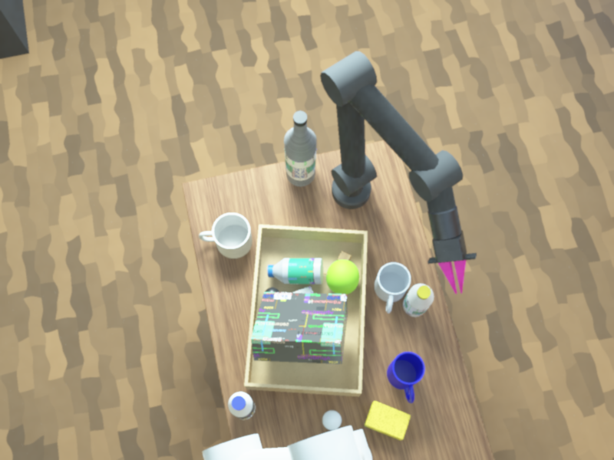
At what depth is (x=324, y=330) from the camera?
1462 mm

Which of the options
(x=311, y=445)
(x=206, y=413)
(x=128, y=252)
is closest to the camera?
(x=311, y=445)

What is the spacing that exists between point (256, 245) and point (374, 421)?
506mm

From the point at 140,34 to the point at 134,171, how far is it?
579 mm

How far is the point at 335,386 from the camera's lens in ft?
5.249

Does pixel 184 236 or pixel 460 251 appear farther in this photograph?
pixel 184 236

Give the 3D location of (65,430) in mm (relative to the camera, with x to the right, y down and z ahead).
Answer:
(-766, 637, 2190)

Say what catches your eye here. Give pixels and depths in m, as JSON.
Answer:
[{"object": "box", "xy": [300, 328], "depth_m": 1.471}, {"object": "bottle", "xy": [300, 152], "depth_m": 1.581}]

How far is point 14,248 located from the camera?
2.384m

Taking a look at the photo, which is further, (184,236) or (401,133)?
(184,236)

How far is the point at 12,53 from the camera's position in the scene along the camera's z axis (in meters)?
2.609

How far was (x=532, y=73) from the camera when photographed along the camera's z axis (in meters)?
2.621

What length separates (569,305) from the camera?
2330 mm

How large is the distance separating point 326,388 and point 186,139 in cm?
129.9

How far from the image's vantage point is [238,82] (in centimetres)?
260.1

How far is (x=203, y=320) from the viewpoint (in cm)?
230.7

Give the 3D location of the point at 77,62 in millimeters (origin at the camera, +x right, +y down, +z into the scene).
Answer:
(-872, -638, 2625)

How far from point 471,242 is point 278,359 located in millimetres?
1145
